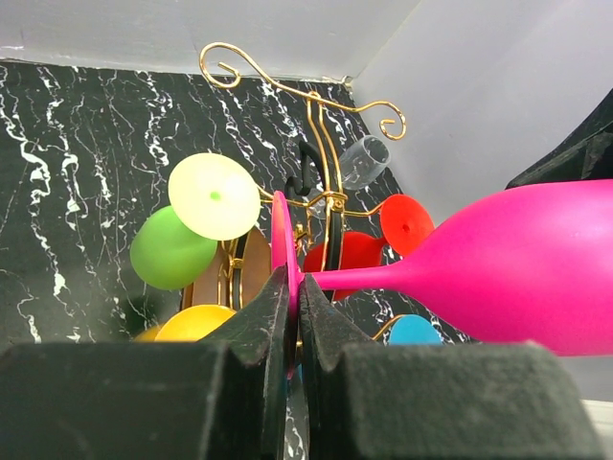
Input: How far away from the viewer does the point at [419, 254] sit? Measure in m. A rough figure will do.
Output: About 0.16 m from the camera.
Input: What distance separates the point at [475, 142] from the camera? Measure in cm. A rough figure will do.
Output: It's about 78 cm away.
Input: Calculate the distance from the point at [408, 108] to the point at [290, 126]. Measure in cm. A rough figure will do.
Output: Around 31 cm.
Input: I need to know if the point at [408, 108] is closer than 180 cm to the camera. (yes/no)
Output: yes
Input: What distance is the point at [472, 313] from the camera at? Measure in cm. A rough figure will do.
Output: Maybe 15 cm.
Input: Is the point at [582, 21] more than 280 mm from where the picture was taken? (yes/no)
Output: yes
